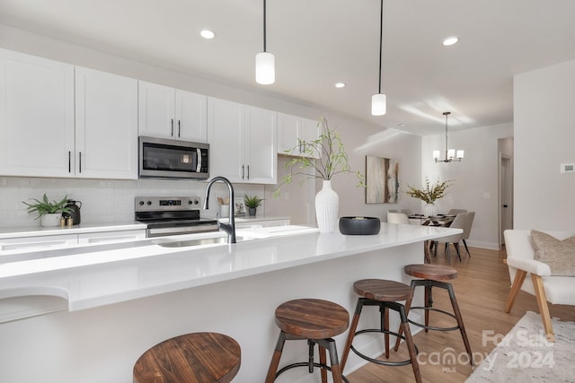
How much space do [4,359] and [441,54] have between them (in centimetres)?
376

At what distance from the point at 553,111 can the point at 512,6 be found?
5.49 ft

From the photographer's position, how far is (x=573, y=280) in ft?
7.80

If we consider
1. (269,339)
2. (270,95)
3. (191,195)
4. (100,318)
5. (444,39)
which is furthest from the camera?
(270,95)

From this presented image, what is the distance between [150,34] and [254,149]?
1630 millimetres

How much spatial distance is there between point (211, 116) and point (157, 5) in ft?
4.25

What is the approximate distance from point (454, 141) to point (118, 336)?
725 centimetres

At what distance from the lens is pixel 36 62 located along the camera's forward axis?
7.98 ft

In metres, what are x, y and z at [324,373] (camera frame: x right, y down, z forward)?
(0.19, 0.93, 1.54)

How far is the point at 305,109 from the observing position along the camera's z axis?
15.8ft

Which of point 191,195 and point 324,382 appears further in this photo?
point 191,195

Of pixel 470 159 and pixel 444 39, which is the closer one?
pixel 444 39

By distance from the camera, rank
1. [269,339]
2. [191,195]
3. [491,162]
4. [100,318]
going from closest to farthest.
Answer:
[100,318] < [269,339] < [191,195] < [491,162]

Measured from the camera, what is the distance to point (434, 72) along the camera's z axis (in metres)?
3.50

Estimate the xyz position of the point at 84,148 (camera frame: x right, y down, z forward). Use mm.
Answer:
(-1786, -379, 2646)

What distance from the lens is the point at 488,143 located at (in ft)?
20.2

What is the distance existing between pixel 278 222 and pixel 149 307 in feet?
8.82

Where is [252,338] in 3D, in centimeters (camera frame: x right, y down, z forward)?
(-17, 71, 146)

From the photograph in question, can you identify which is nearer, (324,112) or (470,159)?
(324,112)

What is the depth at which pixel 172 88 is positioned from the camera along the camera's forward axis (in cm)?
318

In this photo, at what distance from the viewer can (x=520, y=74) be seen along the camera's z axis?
3537mm

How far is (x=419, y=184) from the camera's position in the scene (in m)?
7.18

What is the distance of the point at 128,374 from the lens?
1097 mm
